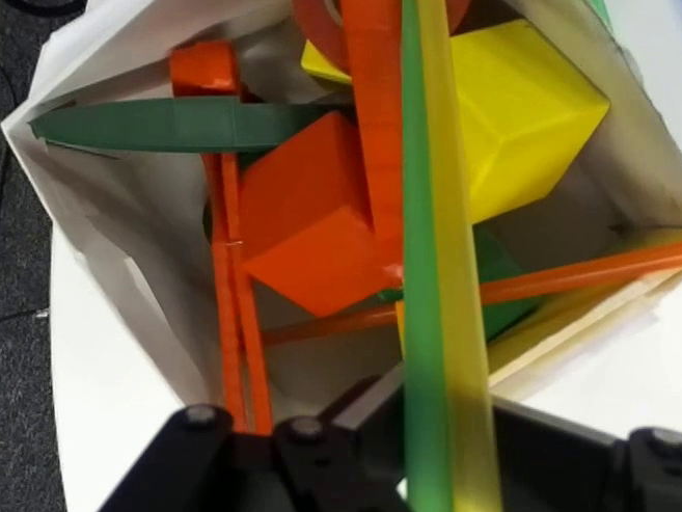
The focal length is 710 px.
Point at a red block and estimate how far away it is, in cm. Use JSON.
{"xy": [310, 257], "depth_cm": 25.6}
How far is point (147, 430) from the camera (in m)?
0.370
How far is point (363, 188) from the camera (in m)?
0.246
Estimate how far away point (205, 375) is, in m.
0.285
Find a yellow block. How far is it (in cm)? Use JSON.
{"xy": [533, 108], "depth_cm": 23.3}
